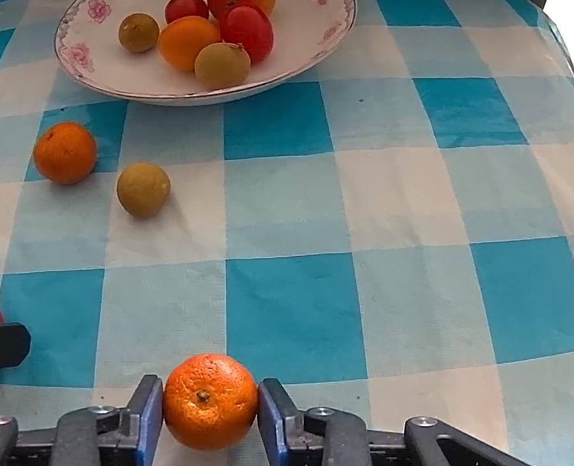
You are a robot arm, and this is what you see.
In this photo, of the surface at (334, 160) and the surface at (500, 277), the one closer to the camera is the surface at (500, 277).
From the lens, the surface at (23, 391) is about 17.0 centimeters away.
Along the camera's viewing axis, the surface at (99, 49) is 26.3 centimeters out.
